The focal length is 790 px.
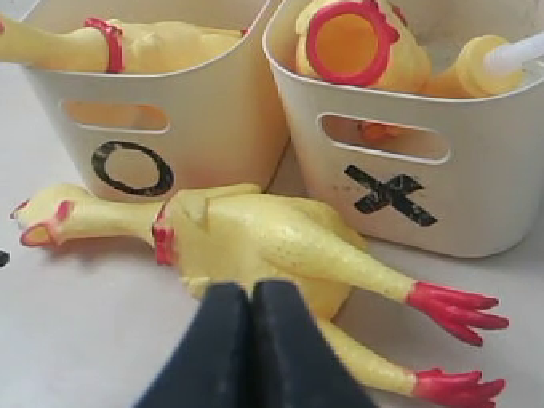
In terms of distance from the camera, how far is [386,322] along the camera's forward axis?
1.640 feet

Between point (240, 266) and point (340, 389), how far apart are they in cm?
38.9

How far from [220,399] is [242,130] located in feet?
1.47

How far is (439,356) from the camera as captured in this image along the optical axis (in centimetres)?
47.8

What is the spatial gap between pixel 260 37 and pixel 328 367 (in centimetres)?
42.5

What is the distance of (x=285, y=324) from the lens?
0.10 metres

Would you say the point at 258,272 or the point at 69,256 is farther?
the point at 69,256

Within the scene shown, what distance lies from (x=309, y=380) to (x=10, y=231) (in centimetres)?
56.6

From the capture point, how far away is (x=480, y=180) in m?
0.46

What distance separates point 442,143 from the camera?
0.46m

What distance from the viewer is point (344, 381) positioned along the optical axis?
8.9 cm

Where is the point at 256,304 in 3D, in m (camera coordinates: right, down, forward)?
(-0.002, 0.013, 0.108)

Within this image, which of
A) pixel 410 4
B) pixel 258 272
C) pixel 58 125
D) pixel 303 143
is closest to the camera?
pixel 258 272

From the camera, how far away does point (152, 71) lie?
527mm

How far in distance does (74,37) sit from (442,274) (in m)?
0.28

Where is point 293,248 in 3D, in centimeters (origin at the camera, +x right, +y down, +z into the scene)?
(1.2, 2.5, 44.2)

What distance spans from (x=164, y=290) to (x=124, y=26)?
18.4cm

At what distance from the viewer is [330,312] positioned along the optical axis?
0.47 meters

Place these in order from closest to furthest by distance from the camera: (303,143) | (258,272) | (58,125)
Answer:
(258,272) < (303,143) < (58,125)

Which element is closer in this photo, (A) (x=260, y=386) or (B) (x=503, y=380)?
(A) (x=260, y=386)

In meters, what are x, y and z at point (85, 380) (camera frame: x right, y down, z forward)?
(-0.118, 0.110, 0.508)

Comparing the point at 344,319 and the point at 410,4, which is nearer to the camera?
the point at 344,319

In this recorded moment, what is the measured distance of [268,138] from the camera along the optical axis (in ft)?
1.81
